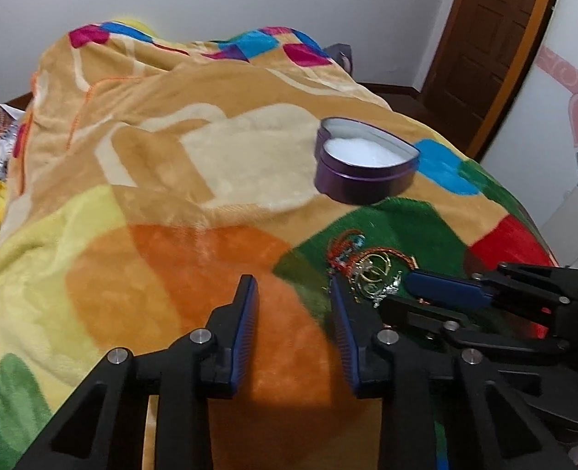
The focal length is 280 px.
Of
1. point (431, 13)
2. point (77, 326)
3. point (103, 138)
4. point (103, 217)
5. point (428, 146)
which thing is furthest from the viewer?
point (431, 13)

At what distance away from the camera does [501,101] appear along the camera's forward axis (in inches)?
32.38

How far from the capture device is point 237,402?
0.099m

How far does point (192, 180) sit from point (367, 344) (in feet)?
0.614

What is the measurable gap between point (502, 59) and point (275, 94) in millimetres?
1825

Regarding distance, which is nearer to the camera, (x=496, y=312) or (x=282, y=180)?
(x=496, y=312)

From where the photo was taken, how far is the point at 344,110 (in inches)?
13.10

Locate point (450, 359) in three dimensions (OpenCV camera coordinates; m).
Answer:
(0.050, 0.040, 0.072)

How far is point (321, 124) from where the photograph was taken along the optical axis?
0.817 ft

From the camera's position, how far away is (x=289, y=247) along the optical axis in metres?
0.186

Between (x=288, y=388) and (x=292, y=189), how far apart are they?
15.4 centimetres

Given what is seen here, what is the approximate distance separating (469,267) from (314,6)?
1609 millimetres

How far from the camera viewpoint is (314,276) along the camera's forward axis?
0.173 m

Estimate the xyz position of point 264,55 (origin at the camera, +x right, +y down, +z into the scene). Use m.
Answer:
(-0.066, -0.461, 0.621)

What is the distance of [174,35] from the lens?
3.423 ft

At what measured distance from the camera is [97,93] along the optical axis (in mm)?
359

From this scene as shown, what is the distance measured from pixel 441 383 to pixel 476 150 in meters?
1.322

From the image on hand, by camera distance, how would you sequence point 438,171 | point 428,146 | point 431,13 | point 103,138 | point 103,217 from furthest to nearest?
point 431,13, point 428,146, point 438,171, point 103,138, point 103,217

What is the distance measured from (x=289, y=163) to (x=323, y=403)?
0.654 ft

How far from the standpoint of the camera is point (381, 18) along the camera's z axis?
134.1 centimetres

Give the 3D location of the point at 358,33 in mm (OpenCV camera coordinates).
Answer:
(435, -1254, 1400)

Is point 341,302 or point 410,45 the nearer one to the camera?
point 341,302

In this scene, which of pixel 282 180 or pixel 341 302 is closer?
pixel 341 302
